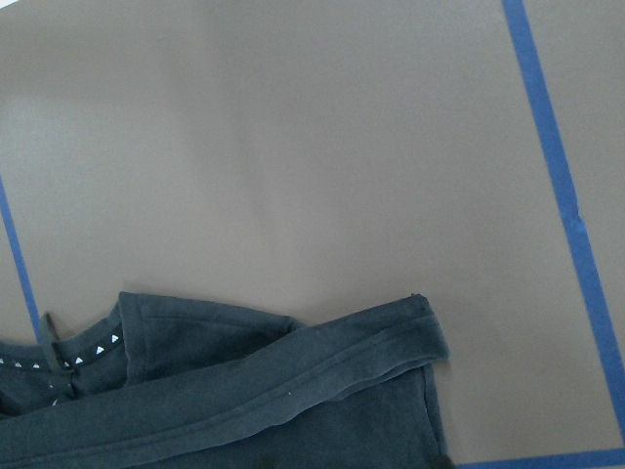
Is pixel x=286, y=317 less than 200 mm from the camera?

Nope

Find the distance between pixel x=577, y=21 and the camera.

236 mm

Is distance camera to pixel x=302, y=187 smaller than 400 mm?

Yep

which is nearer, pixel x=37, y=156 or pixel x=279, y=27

Pixel x=279, y=27

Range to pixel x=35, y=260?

364 mm

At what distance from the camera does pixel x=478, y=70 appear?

253 mm

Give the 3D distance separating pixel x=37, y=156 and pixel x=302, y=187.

223 mm

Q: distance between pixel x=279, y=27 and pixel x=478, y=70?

125 mm

